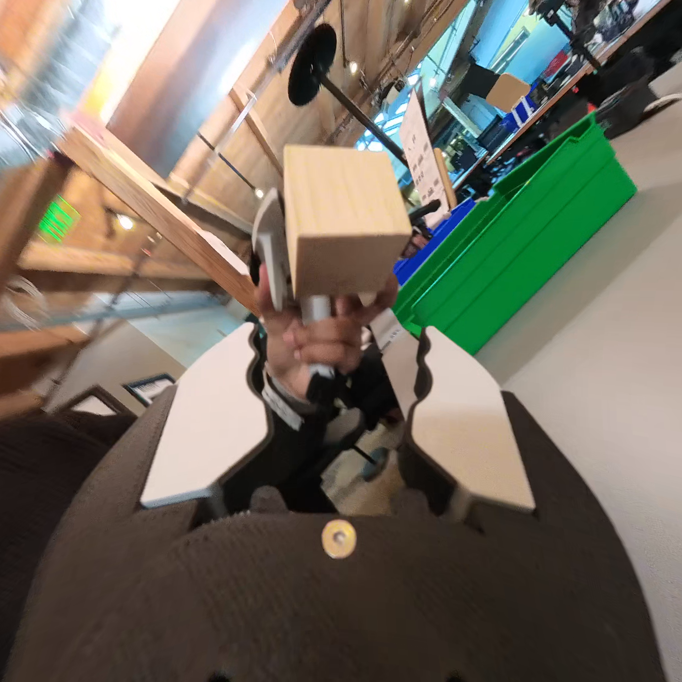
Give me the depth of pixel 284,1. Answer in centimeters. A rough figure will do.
About 185 centimeters.
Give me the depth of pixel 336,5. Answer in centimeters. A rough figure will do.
About 342 centimeters.
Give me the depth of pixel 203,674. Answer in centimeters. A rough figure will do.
About 4 centimeters.
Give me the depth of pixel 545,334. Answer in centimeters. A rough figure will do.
About 28 centimeters.
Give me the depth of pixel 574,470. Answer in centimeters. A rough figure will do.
About 7 centimeters.
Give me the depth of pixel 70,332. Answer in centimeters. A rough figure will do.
About 369 centimeters.
